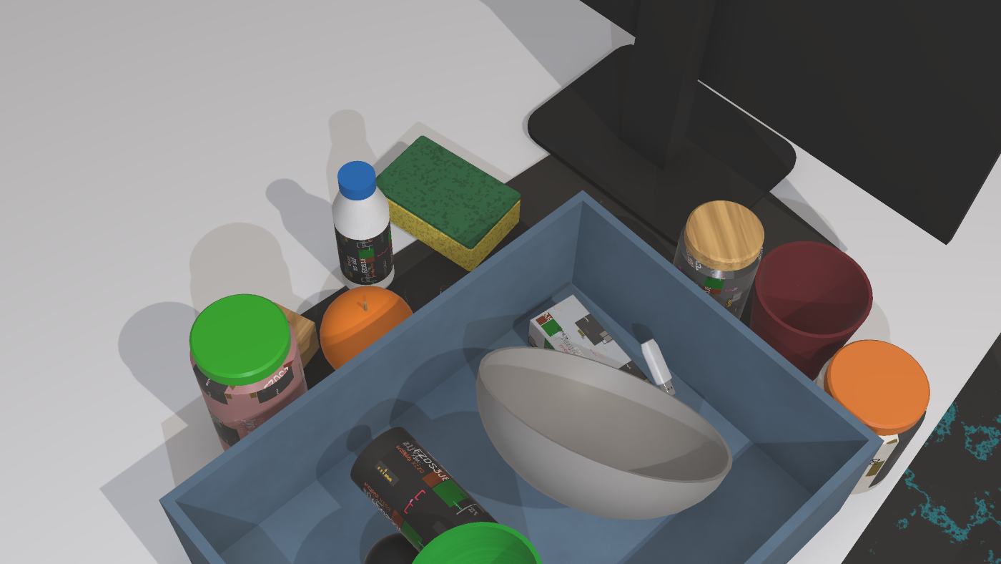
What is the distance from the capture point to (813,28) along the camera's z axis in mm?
899

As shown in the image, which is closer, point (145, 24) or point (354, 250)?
point (354, 250)

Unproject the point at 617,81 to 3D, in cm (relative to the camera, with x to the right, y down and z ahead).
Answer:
(11.6, -19.8, 116.8)

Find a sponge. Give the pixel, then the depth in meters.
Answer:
(448,202), 1.038 meters

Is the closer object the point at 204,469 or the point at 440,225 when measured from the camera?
the point at 204,469

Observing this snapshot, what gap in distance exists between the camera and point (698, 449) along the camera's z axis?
876 millimetres

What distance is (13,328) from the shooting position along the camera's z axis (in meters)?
1.004

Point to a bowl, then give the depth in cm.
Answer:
[598,430], 91.4 cm

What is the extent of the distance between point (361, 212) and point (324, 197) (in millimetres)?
159

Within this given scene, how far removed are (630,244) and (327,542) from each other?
327mm

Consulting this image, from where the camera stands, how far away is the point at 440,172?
1.057 m

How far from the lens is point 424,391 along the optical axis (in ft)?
3.162

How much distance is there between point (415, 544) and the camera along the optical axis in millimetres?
822

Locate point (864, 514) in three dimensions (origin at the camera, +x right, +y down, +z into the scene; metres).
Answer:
(0.286, 0.182, 0.927)

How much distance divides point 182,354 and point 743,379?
1.518ft

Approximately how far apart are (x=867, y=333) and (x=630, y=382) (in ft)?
0.789

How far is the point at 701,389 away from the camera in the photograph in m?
0.968

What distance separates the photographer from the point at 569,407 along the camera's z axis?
0.918 meters
